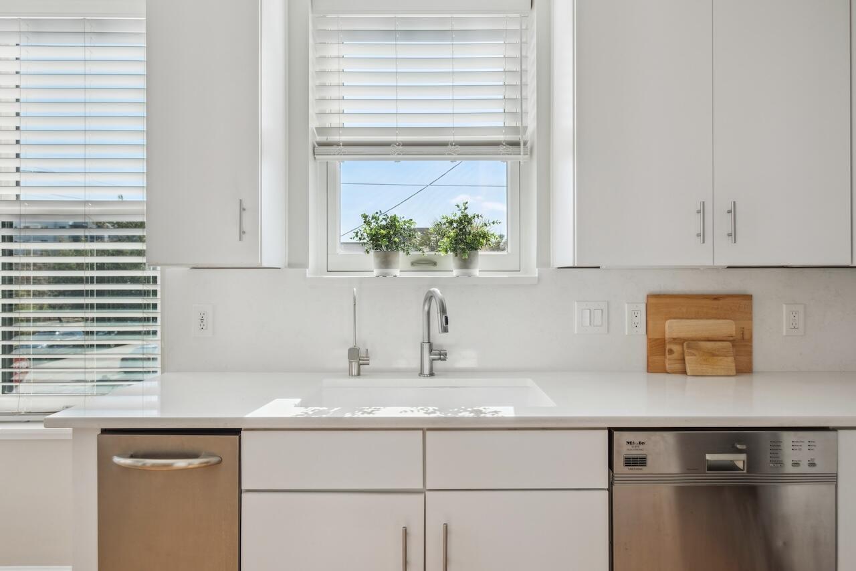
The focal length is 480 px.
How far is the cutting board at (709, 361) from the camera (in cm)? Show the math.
Endpoints: (684, 358), (735, 359)
Physical size ≈ 18.6 cm
Size in pixels = √((735 − 684)² + (359 − 358)²) = 51 px
Distance from the camera = focal length × physical size ÷ size in pixels = 480 × 18.6 ÷ 51 = 175.1 cm
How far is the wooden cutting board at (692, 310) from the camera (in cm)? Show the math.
Endpoints: (645, 333), (752, 333)
Physical size ≈ 39.9 cm
Size in pixels = 752 − 645 = 107 px
Distance from the camera = focal length × physical size ÷ size in pixels = 480 × 39.9 ÷ 107 = 179.0 cm
